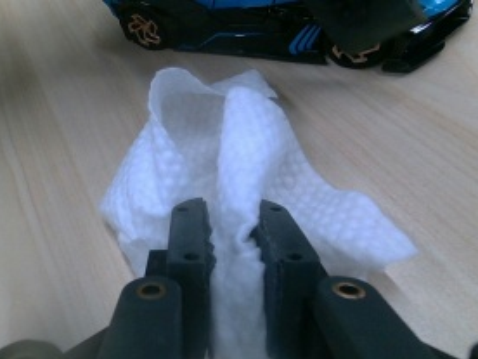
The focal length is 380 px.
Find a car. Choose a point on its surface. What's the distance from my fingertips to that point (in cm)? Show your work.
Where the fingertips would meet: pixel (223, 229), depth ≈ 11.2 cm
Car: pixel (274, 30), depth ≈ 14.3 cm
Forward = object depth - fingertip depth = 14.3 - 11.2 = 3.1 cm
Right of the fingertips ≈ 2.2 cm
Down from the fingertips ≈ -7.4 cm
Straight-line distance = √(forward² + right² + down²) = √(3.1² + 2.2² + (-7.4)²) = 8.3 cm
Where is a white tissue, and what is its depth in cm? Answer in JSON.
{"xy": [200, 120], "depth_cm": 12.2}
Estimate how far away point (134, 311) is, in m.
0.062
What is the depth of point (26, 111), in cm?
18.2
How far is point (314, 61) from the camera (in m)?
0.145
